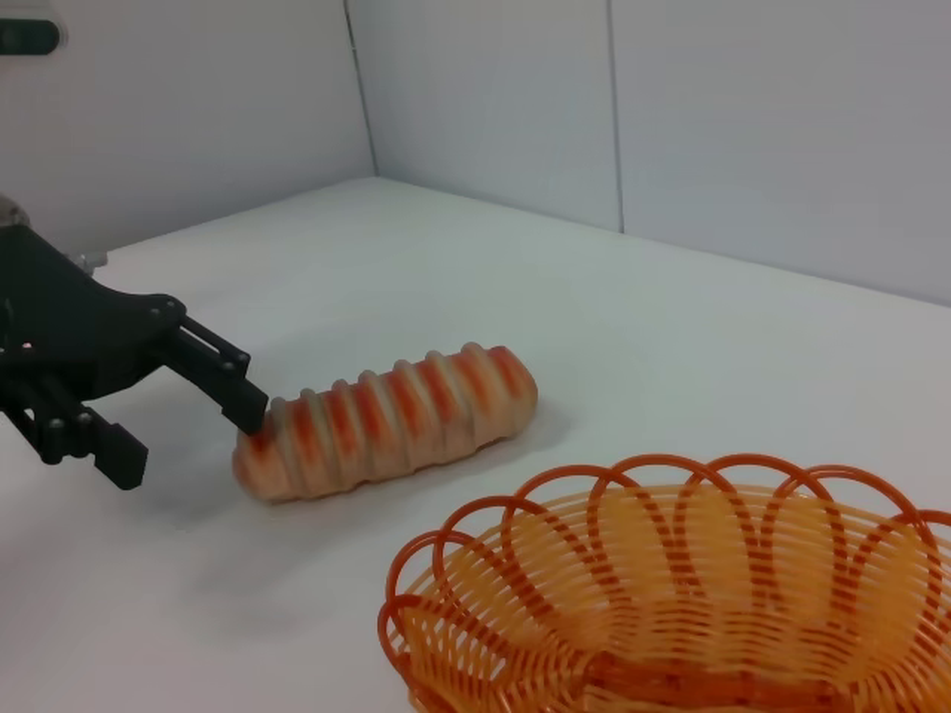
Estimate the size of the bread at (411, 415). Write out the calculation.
Real size ~ 14.8 cm
Endpoints: (234, 469), (534, 379)
Apparent size = sqrt((534 - 234)**2 + (469 - 379)**2) = 313 px
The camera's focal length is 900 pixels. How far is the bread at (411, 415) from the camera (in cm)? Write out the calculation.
Distance from the camera = focal length * real size / apparent size = 900 * 14.8 / 313 = 42.6 cm
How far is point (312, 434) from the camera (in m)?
0.41
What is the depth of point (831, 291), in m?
0.56
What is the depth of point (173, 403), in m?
0.55
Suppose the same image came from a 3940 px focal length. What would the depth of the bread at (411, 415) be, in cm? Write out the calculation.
Distance from the camera = focal length * real size / apparent size = 3940 * 14.8 / 313 = 186.3 cm
